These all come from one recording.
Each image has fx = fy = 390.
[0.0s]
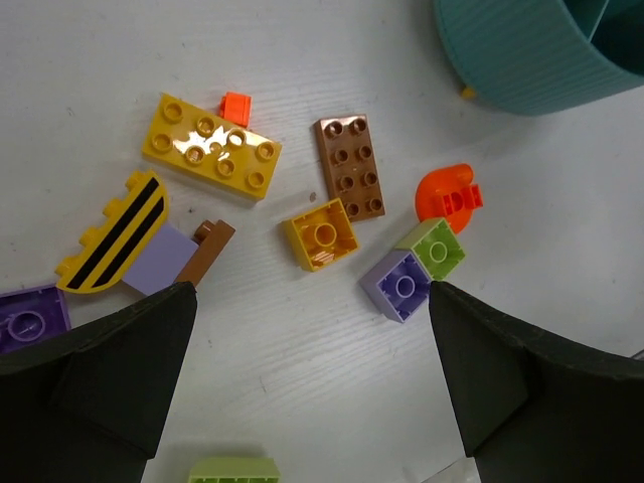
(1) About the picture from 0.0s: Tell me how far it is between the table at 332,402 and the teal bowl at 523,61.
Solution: 22.8cm.
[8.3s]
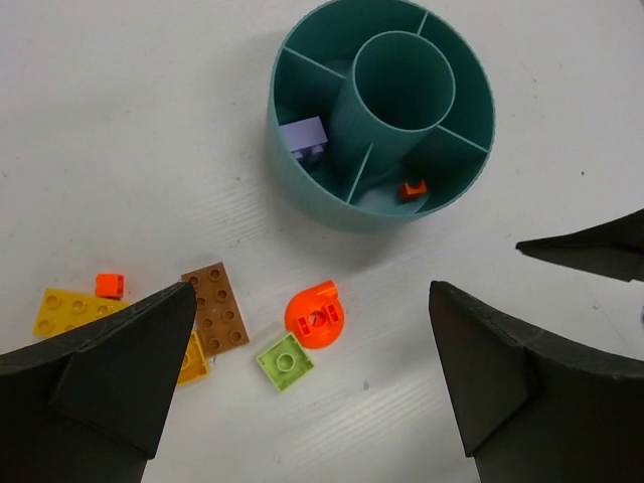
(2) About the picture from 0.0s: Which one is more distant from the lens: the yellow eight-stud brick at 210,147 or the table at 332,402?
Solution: The table.
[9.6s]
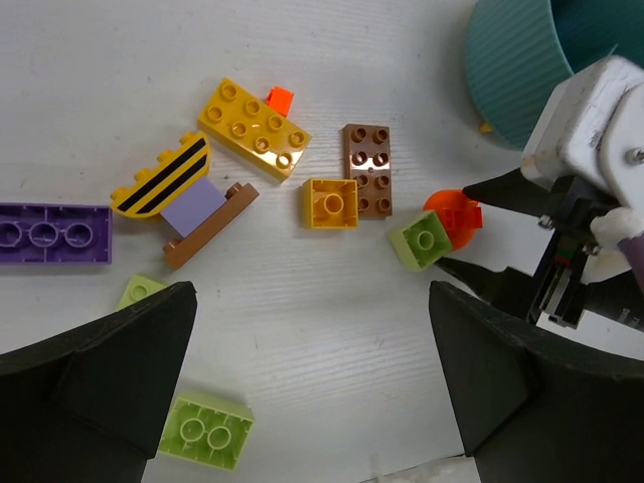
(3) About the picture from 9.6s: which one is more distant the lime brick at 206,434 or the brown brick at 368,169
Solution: The brown brick.
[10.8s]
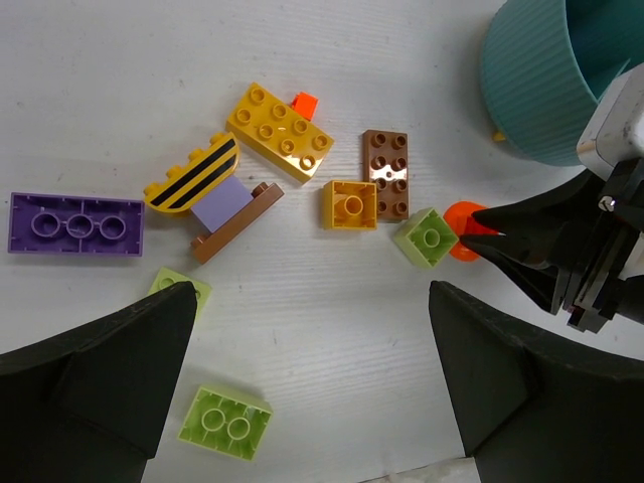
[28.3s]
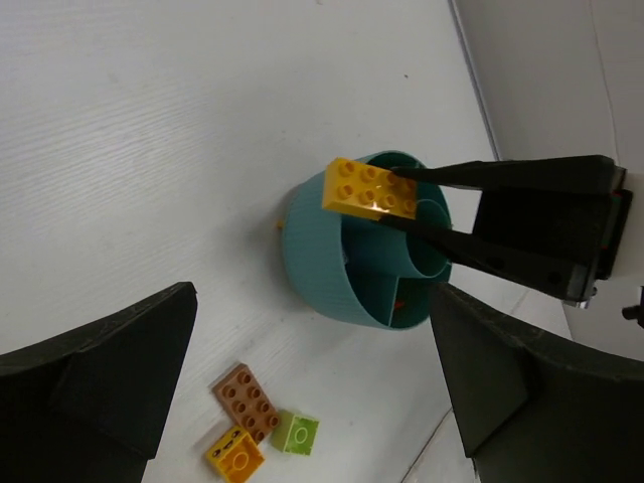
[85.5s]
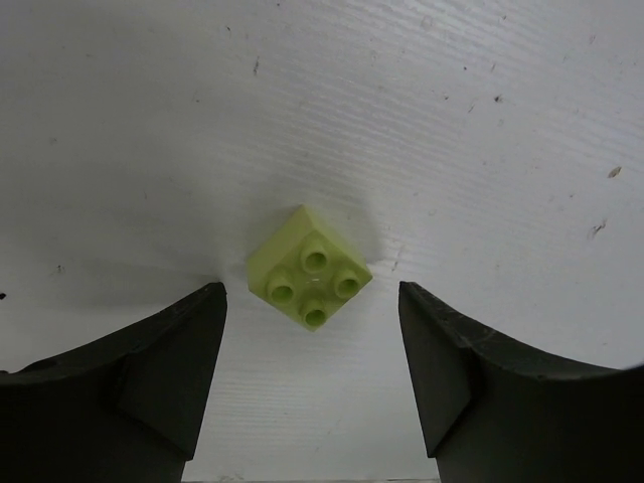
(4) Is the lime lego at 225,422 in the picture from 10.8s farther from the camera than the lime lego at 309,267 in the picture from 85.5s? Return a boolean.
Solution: True
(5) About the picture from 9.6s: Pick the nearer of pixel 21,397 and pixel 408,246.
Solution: Pixel 21,397.
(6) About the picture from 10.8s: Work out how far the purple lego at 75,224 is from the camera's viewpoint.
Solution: 21.4cm.
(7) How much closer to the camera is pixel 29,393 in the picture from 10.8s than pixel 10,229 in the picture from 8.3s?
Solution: 20.8cm.
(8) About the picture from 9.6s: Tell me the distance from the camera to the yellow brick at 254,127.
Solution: 23.8cm.
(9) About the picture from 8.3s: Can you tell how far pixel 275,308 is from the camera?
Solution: 30.7cm.
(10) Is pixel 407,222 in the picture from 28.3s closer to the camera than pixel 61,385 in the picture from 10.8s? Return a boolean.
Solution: False
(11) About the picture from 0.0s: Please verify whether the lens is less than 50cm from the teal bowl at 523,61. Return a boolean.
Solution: True
